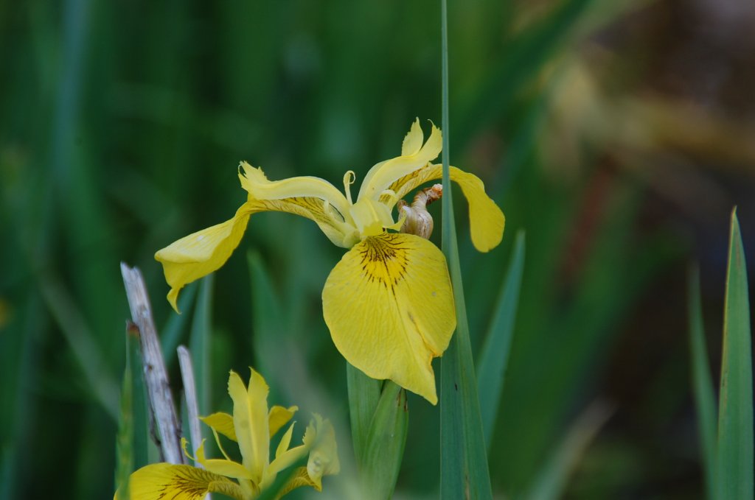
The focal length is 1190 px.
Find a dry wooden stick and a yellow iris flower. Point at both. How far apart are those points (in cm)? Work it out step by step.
Dry wooden stick: at (154, 367), depth ≈ 34.4 cm
Yellow iris flower: at (375, 267), depth ≈ 29.8 cm
Offset across the image ≈ 7.1 cm
Depth offset = 34.4 - 29.8 = 4.6 cm
Straight-line distance = sqrt(offset across the image^2 + depth offset^2) = sqrt(7.1^2 + 4.6^2) = 8.5 cm
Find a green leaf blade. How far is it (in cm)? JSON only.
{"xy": [360, 407], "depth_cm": 30.3}
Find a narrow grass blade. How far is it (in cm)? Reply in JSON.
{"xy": [500, 341], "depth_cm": 37.8}
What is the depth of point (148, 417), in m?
0.34
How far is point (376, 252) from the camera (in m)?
0.30
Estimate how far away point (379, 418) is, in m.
0.30
